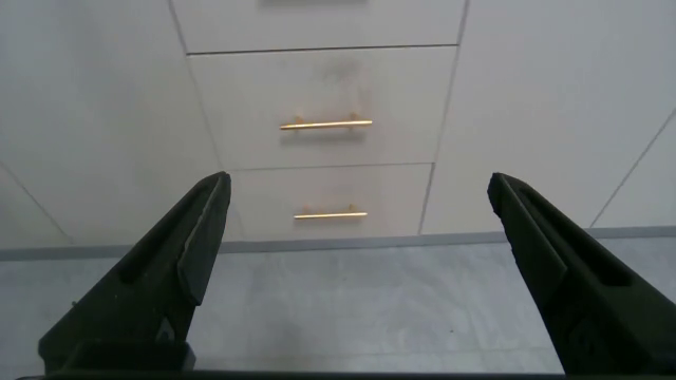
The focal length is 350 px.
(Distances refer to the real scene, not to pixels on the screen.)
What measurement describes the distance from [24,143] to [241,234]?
0.441m

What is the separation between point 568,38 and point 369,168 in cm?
37.9

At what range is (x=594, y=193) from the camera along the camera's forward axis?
30.06 inches

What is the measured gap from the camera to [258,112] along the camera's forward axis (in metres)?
0.579

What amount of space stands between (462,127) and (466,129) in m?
0.011

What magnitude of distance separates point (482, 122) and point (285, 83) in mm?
351

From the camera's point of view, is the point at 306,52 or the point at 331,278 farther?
the point at 331,278

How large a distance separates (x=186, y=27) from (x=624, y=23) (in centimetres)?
63.4

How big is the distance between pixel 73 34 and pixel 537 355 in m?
0.950

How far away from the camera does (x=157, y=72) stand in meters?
0.528

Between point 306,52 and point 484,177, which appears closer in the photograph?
point 306,52

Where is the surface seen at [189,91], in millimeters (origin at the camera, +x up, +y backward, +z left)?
(159, -553, 239)

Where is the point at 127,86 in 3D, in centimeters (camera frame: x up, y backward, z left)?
(16.5, -54.2, 33.5)

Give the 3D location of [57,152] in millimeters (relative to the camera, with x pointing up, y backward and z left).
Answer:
(69, -634, 523)

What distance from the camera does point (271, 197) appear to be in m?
0.729

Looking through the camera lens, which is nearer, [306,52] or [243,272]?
[306,52]

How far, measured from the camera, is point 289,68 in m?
0.524

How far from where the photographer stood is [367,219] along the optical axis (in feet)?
2.635

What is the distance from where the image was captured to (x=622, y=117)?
0.616 meters

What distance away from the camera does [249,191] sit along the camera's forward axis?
2.346 feet

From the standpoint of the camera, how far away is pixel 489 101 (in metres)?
0.582
